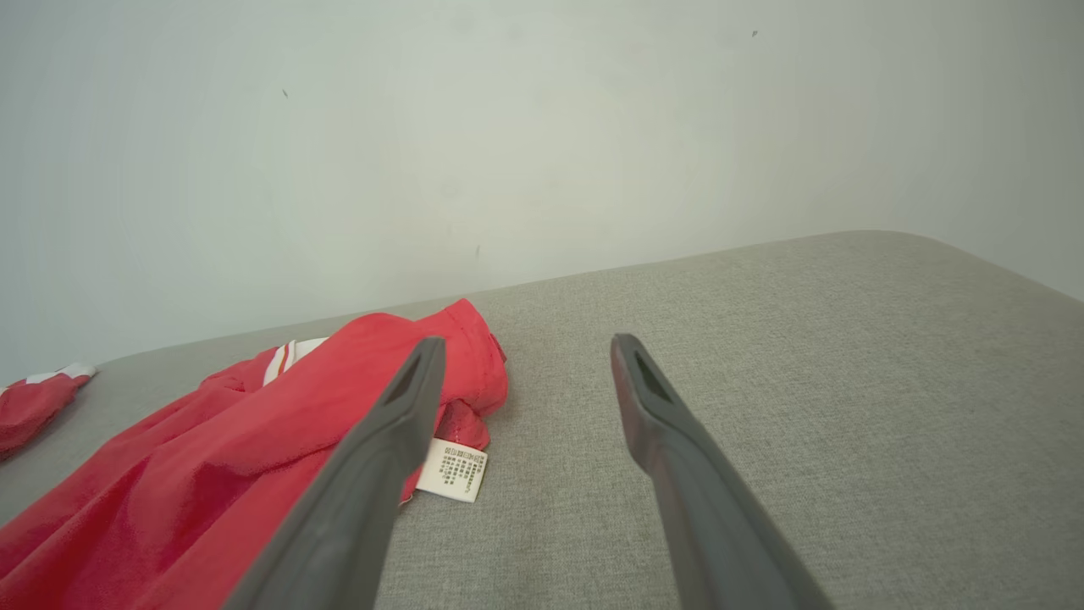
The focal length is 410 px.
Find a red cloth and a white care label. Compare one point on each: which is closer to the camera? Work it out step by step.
Red cloth: pixel (145, 536), depth ≈ 19.1 cm
White care label: pixel (453, 467), depth ≈ 21.6 cm
Comparison: 19.1 < 21.6
Answer: red cloth
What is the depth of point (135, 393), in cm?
38.0
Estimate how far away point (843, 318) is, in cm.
28.3
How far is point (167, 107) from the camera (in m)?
0.52
